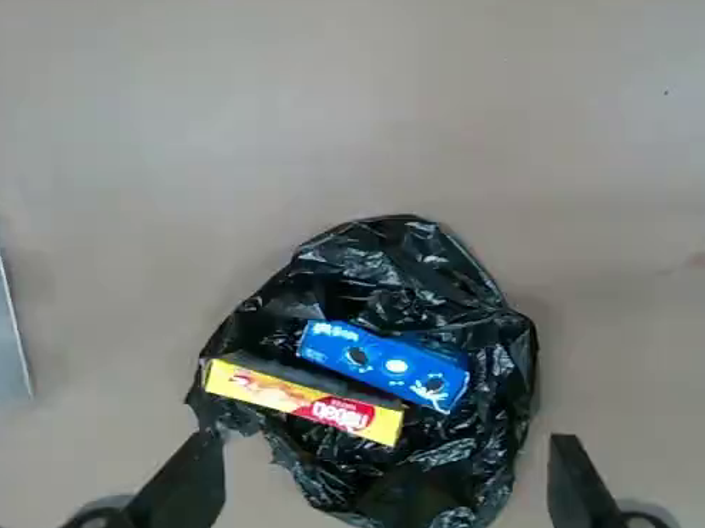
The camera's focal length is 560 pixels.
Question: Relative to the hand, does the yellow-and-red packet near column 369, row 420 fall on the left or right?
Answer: left

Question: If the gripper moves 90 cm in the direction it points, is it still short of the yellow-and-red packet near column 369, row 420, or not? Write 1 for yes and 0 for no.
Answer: 0

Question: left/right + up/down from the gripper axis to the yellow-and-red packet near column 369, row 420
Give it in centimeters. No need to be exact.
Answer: 5 cm to the left; 16 cm down

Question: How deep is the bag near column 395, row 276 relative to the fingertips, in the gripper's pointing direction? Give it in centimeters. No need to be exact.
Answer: 38 cm

